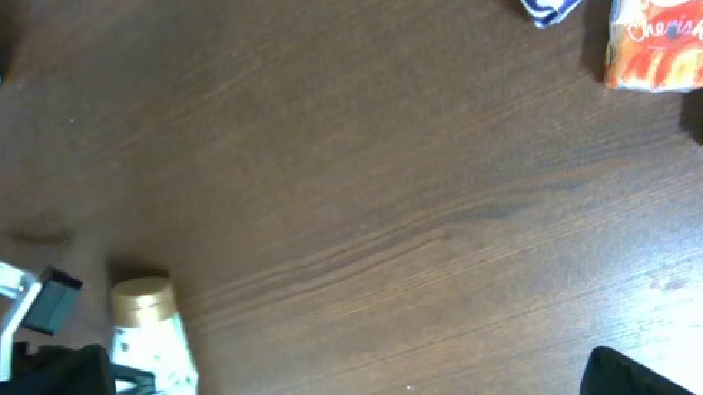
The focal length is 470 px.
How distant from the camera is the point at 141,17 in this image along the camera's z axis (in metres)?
0.379

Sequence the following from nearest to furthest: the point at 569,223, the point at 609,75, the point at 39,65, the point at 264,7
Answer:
the point at 609,75
the point at 569,223
the point at 264,7
the point at 39,65

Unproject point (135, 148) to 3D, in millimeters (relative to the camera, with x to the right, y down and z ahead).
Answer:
(-185, -42, 393)

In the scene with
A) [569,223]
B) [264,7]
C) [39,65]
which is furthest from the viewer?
[39,65]

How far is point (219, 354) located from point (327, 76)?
251mm

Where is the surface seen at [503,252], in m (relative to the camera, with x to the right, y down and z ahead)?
(0.110, 0.040, 0.340)

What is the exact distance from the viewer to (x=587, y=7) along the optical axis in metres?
0.312

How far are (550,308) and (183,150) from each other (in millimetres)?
311

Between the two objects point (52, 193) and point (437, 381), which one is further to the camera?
point (52, 193)

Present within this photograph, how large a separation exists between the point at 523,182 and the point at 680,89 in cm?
10.7

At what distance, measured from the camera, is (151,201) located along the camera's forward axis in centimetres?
39.5

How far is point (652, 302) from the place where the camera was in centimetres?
32.4

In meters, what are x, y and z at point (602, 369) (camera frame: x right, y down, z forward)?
(0.047, 0.033, 0.088)

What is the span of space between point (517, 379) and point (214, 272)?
0.255m

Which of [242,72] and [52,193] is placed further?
[52,193]

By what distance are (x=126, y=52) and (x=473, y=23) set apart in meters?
0.280

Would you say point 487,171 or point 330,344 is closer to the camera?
point 487,171

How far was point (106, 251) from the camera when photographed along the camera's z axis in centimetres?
41.0

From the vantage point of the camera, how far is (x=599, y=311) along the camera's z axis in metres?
0.331

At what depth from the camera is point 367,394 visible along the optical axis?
374 millimetres

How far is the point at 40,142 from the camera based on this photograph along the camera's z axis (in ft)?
1.352

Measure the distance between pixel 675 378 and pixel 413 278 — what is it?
7.62 inches

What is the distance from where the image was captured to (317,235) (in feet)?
1.206
